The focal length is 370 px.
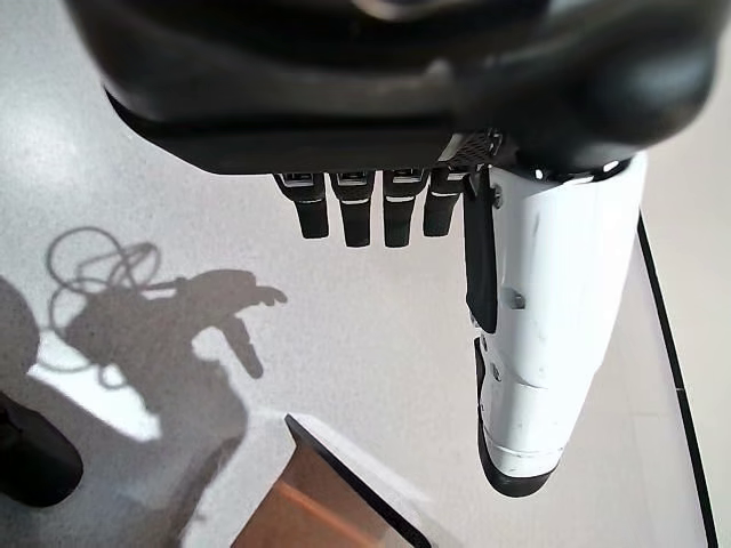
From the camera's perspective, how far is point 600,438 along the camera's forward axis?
100.2 centimetres

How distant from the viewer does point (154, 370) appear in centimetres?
45.9

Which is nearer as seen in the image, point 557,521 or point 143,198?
point 143,198

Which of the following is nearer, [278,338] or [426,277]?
[278,338]

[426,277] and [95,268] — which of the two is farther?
[426,277]

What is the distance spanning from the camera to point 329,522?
52.9 centimetres

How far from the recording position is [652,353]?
1.351m

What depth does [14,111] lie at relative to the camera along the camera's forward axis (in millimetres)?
443

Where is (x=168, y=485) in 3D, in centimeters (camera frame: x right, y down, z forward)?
(-24.6, 26.0, 43.6)

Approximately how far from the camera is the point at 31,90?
46.0cm

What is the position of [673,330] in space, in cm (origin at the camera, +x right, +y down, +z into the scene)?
(107.7, 23.4, 133.9)

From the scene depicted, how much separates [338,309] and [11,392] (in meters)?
0.410

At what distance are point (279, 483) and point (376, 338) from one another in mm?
269

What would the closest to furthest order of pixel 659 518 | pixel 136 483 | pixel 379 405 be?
pixel 136 483
pixel 379 405
pixel 659 518

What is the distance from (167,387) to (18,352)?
0.151 m

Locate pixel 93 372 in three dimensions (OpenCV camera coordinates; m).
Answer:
(-0.325, 0.123, 0.423)

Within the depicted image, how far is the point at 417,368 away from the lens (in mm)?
705

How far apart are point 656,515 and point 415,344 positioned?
100.8 cm

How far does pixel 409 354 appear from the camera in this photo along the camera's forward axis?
703 mm

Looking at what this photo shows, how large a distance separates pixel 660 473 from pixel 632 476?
0.665 feet

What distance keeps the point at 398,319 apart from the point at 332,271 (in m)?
0.162

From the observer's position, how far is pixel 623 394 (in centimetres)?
113.4

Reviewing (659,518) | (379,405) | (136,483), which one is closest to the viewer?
(136,483)
